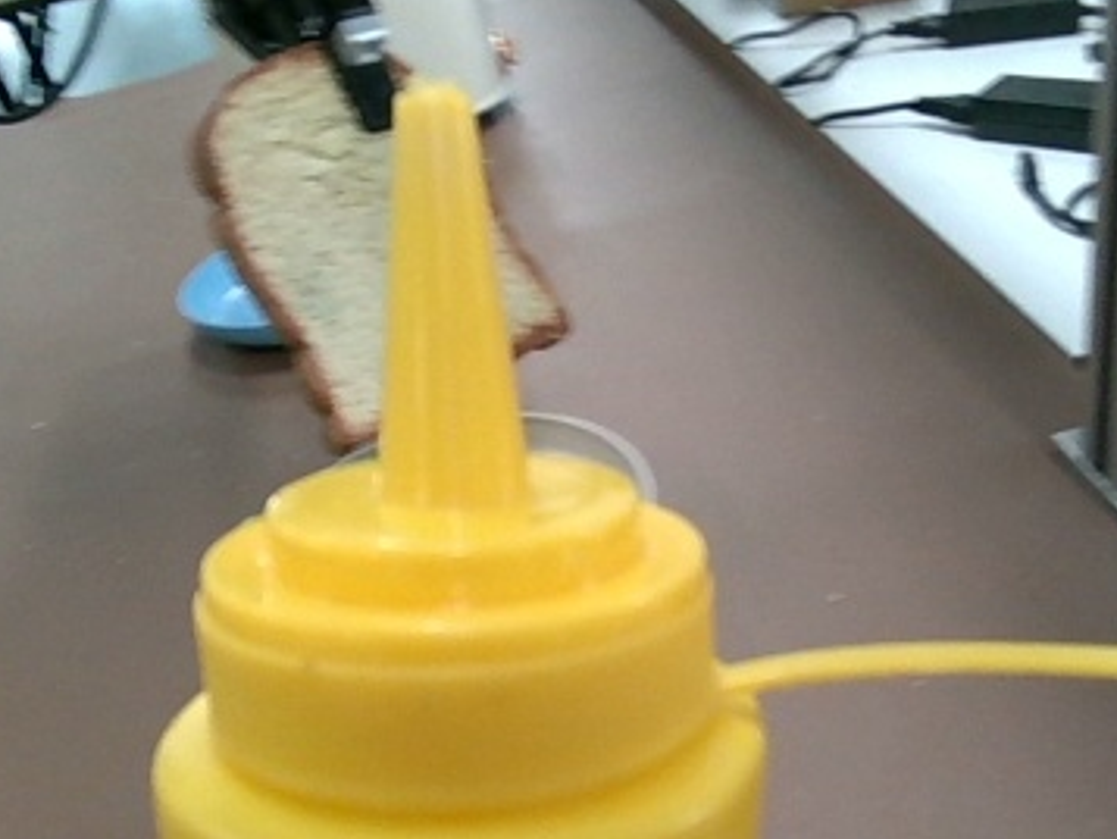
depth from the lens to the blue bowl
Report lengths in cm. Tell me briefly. 81.6 cm.
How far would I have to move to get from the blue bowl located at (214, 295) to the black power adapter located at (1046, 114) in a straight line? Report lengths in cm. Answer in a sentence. I'd say 57.0 cm.
